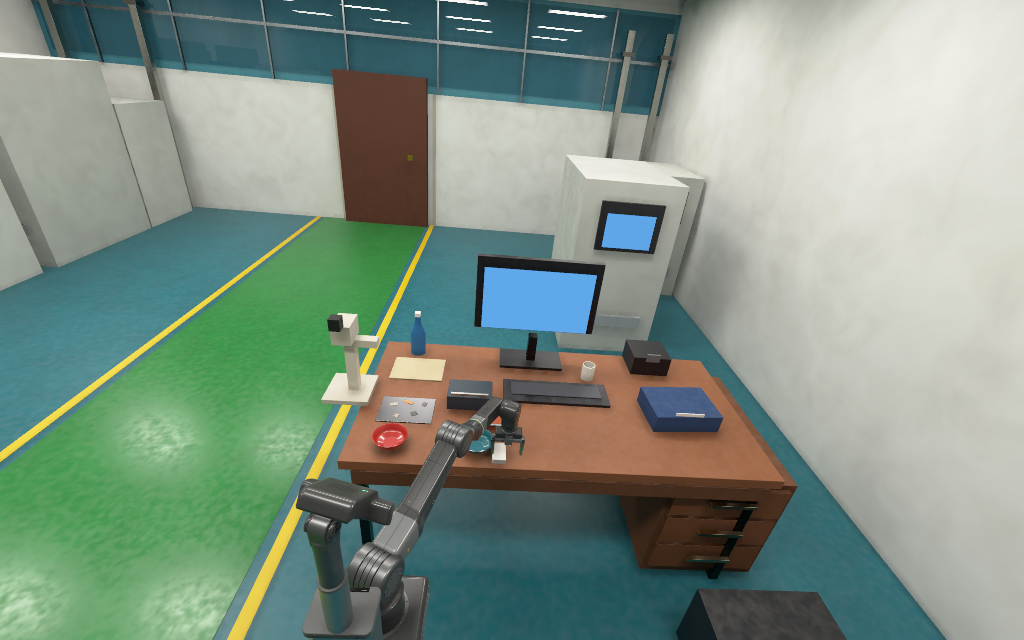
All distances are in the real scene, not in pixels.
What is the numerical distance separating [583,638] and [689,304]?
3.941m

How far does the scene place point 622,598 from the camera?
2198 millimetres

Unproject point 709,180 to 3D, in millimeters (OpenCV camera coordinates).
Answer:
(2197, -1552, 4858)

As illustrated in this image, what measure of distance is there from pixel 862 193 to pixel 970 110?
664 millimetres

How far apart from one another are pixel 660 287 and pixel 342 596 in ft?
11.959

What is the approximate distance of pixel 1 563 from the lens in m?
2.080

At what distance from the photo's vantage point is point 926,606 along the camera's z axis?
7.434ft

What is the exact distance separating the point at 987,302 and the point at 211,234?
7.630 metres

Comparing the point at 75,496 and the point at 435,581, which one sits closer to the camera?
the point at 435,581

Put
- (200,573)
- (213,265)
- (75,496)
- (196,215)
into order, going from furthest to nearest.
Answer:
(196,215) → (213,265) → (75,496) → (200,573)

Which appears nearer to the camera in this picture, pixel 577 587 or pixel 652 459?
pixel 652 459

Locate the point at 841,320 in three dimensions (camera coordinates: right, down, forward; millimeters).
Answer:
(2210, 3, 2929)

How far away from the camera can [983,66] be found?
2.168m

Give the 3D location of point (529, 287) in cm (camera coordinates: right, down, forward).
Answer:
(9.5, -17.6, 235.9)

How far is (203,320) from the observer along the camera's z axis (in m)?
4.099

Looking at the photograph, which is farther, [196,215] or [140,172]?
[196,215]

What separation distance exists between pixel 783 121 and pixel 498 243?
4010 millimetres

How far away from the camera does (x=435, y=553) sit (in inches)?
91.26

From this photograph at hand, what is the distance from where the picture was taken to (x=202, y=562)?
2166mm

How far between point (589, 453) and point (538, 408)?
0.361 meters

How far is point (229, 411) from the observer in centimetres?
309.2

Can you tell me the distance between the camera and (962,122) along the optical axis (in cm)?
224.8

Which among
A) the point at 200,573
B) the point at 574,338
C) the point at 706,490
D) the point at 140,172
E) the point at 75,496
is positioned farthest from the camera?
the point at 140,172
